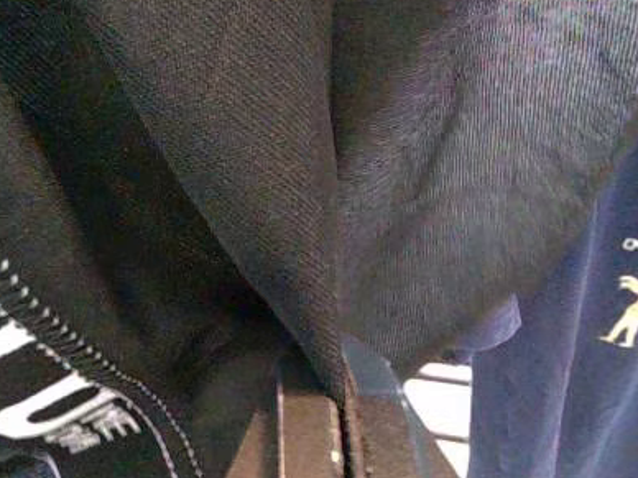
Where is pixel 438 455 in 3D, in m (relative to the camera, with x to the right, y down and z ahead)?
(0.013, 0.025, 0.076)

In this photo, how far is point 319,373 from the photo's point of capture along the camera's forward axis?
81mm

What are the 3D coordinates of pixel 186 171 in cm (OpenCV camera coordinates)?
(-1.5, -0.8, 7.7)

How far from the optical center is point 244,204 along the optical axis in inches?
3.04

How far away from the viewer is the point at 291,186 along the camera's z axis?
0.078m

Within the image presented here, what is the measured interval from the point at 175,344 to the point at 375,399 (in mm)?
35

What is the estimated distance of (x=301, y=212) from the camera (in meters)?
0.078

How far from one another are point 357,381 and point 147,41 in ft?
0.154

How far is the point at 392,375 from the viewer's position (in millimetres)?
87

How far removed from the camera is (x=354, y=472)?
73 millimetres

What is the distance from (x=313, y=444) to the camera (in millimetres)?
73

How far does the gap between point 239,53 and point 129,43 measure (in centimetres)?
1.2

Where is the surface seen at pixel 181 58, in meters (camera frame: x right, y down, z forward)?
(-0.015, -0.019, 0.072)

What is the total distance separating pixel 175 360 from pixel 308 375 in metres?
0.030

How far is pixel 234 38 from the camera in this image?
0.244ft

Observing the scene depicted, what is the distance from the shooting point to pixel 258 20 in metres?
0.077
